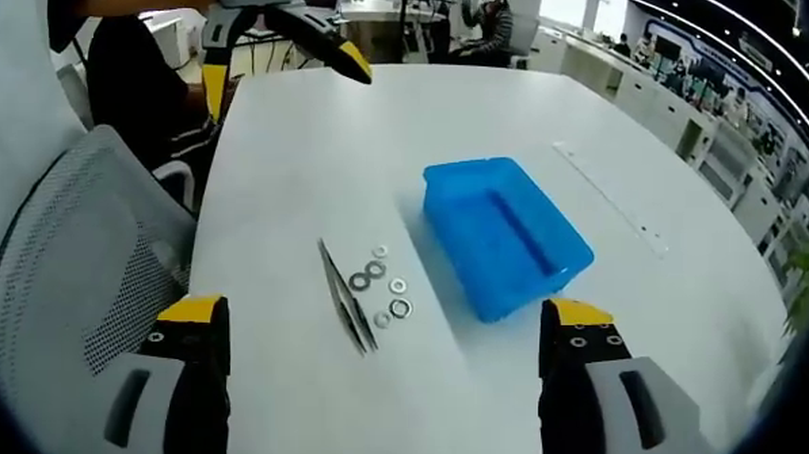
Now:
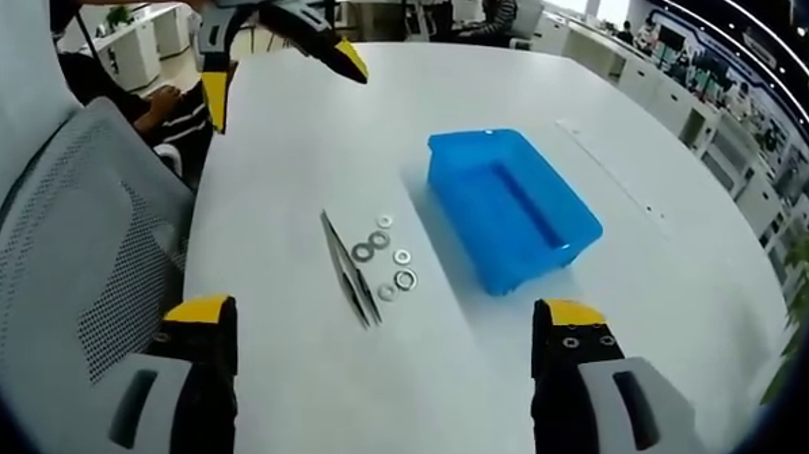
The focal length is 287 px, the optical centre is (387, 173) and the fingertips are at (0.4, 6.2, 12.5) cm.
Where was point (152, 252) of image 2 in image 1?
[157, 277]
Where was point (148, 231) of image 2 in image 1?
[152, 256]
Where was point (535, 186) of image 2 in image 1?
[530, 214]
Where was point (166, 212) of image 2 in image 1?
[167, 236]
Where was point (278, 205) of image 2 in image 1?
[277, 233]
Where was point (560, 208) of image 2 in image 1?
[553, 235]
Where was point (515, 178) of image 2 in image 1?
[510, 205]
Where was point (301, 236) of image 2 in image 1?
[298, 262]
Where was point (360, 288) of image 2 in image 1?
[357, 316]
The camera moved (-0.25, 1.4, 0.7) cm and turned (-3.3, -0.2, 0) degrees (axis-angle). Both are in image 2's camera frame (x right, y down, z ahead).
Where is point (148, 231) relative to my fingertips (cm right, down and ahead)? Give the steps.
Match in image 1: (152, 256)
Lens distortion: too large to triangulate
Depth by eye ≈ 20.3 cm
Right of the camera ≈ -23.3 cm
Down from the camera ≈ 5.6 cm
Offset = (right, down, depth) - fingertips = (-23.3, 5.6, 20.3) - (0.4, 6.2, 12.5) = (-23.7, -0.6, 7.8) cm
Between the fingers? no
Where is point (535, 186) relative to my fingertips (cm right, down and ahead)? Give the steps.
Match in image 1: (530, 214)
Lens distortion: too large to triangulate
Depth by eye ≈ 28.9 cm
Right of the camera ≈ 16.5 cm
Down from the camera ≈ 1.4 cm
Offset = (right, down, depth) - fingertips = (16.5, 1.4, 28.9) - (0.4, 6.2, 12.5) = (16.1, -4.8, 16.4) cm
Between the fingers? no
